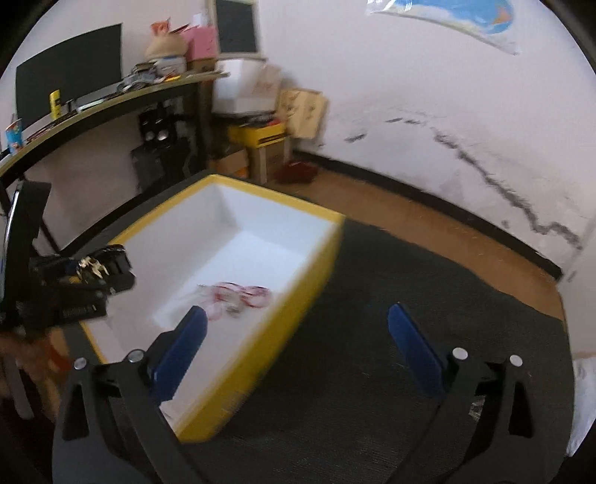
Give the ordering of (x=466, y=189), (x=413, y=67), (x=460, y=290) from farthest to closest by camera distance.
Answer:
1. (x=466, y=189)
2. (x=413, y=67)
3. (x=460, y=290)

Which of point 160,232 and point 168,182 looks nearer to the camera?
point 160,232

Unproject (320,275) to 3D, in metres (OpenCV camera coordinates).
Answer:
(0.026, 0.041, 0.291)

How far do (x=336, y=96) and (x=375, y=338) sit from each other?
4.940 ft

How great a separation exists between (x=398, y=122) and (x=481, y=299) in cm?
124.7

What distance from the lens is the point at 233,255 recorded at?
1.220 ft

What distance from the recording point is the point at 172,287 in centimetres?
31.4

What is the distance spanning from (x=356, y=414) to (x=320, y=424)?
43 millimetres

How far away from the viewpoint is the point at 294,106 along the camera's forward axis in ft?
4.329

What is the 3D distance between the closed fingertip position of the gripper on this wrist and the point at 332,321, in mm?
188

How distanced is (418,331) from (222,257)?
33.8 centimetres

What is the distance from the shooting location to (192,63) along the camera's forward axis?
88.1cm

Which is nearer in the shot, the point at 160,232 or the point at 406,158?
the point at 160,232

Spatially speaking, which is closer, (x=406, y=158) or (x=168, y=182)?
(x=168, y=182)

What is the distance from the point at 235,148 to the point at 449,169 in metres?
1.322

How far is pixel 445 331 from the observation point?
0.913 ft

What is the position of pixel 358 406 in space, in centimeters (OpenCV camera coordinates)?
(6.9, 19.0, 21.0)

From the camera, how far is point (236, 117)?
3.421 ft

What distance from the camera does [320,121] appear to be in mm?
1462

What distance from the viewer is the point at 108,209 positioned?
3.231 feet

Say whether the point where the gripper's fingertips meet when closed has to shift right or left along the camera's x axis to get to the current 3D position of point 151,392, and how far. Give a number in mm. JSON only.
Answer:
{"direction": "left", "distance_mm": 49}

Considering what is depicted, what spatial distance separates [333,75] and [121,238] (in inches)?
60.35

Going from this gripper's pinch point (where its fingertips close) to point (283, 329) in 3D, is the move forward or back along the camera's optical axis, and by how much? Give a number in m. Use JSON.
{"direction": "forward", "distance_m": 0.108}

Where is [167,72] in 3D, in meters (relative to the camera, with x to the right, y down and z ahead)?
(-0.645, -0.836, 0.726)

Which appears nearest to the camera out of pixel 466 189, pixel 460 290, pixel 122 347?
pixel 122 347

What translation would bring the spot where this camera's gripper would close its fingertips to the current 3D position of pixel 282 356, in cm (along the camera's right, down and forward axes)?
(-2.2, 10.3, 12.7)

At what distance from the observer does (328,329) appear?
0.288 m
